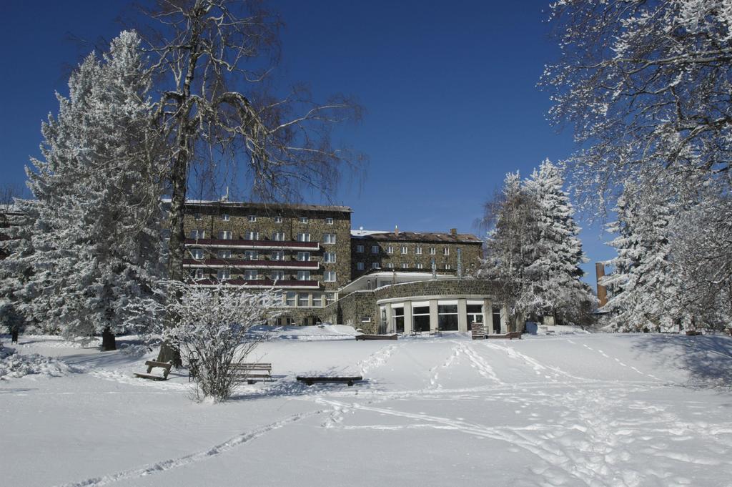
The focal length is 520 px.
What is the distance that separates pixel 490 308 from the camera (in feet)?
116

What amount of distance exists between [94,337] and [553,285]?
26.8 metres

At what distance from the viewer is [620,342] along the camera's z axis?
2109 centimetres

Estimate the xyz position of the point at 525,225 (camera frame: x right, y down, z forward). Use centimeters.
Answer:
(1087, -122, 3512)

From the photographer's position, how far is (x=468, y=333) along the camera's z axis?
33.0 m

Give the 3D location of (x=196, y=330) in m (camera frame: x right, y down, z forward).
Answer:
(-3.35, 1.71, 10.20)

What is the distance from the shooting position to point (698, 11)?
736 cm

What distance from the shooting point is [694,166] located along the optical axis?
10125mm

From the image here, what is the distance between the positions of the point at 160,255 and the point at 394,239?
40687 mm

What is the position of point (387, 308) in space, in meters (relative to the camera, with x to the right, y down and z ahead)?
(1.58, 4.88, 38.72)

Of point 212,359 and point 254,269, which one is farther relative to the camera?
point 254,269

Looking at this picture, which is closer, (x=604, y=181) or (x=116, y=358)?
(x=604, y=181)

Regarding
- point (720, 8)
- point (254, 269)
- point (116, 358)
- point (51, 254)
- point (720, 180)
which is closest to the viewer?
point (720, 8)

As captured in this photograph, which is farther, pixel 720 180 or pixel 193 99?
pixel 193 99

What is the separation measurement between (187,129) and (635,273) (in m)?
29.8

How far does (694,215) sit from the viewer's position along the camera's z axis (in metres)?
14.7

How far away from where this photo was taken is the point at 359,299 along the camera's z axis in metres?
43.5

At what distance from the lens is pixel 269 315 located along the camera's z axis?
12.4m

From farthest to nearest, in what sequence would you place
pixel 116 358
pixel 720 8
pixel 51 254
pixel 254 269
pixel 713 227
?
pixel 254 269, pixel 51 254, pixel 116 358, pixel 713 227, pixel 720 8

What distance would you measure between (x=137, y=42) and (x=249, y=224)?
30590mm

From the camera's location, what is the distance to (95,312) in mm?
22391

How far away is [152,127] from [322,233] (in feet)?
138

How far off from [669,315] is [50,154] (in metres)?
33.4
